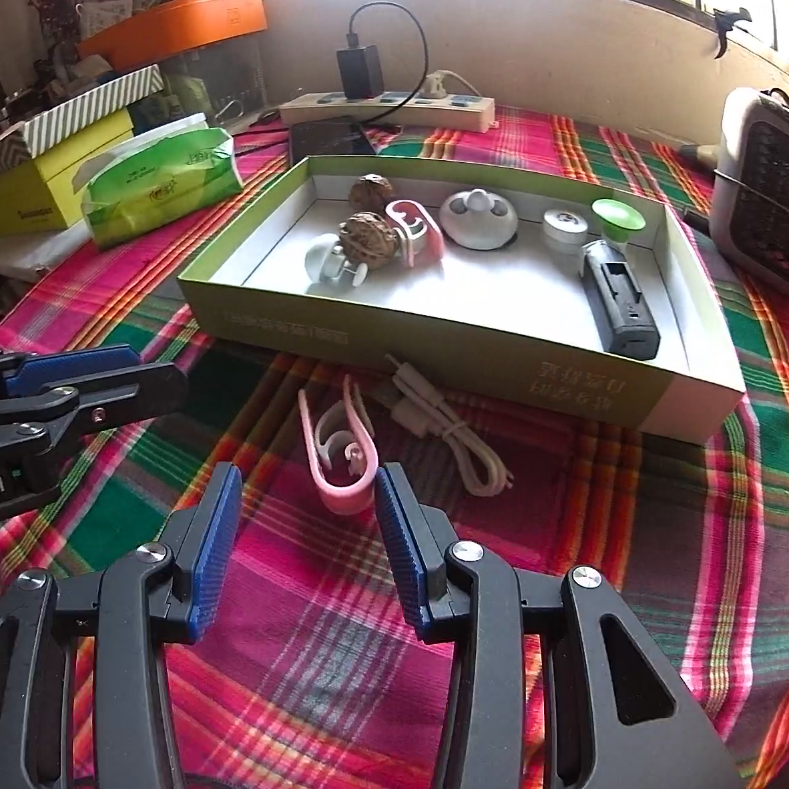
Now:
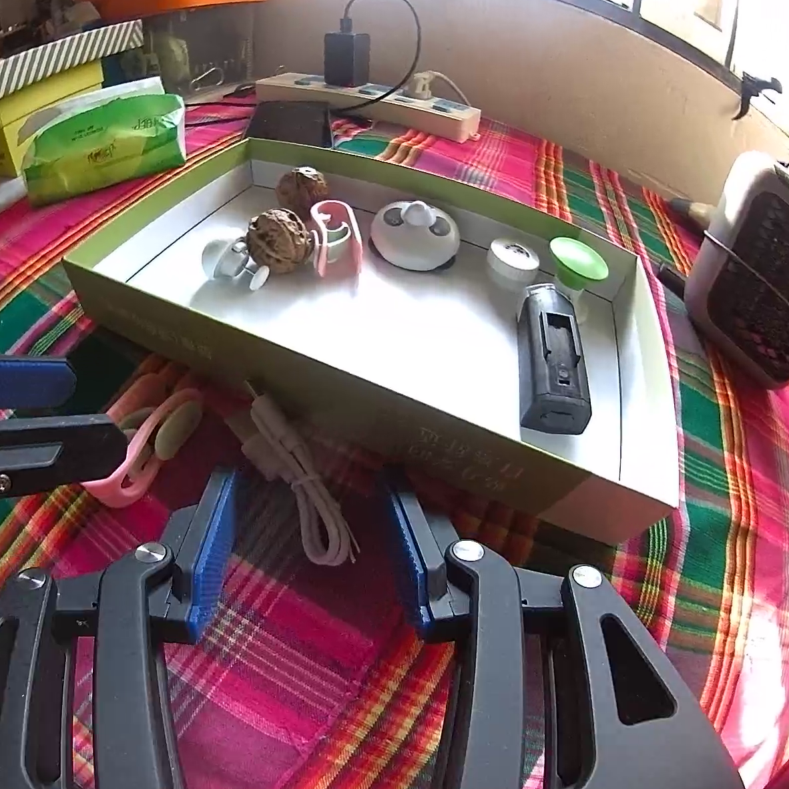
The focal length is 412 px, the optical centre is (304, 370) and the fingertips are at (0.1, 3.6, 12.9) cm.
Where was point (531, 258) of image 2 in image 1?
[579, 222]
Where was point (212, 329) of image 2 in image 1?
[346, 313]
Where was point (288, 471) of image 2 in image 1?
[437, 425]
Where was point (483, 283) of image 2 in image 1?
[544, 251]
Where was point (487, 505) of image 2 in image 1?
[598, 426]
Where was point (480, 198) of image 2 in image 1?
[523, 177]
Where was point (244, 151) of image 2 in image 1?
[307, 169]
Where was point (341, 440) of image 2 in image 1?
[471, 394]
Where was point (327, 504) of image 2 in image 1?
[479, 444]
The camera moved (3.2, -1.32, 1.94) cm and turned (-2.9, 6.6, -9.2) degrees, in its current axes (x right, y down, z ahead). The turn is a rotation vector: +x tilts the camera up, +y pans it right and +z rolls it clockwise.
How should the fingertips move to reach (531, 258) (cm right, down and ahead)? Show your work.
In image 1: (579, 222)
Lens distortion: too large to triangulate
Estimated depth ≈ 17.2 cm
Right of the camera ≈ 11.0 cm
Down from the camera ≈ -5.4 cm
Offset = (right, down, depth) − fingertips = (11.0, -5.4, 17.2) − (0.1, 3.6, 12.9) = (10.9, -9.0, 4.3) cm
Between the fingers? no
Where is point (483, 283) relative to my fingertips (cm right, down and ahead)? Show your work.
In image 1: (544, 251)
Lens distortion: too large to triangulate
Estimated depth ≈ 18.6 cm
Right of the camera ≈ 8.8 cm
Down from the camera ≈ -4.3 cm
Offset = (right, down, depth) − fingertips = (8.8, -4.3, 18.6) − (0.1, 3.6, 12.9) = (8.7, -7.9, 5.7) cm
Between the fingers? no
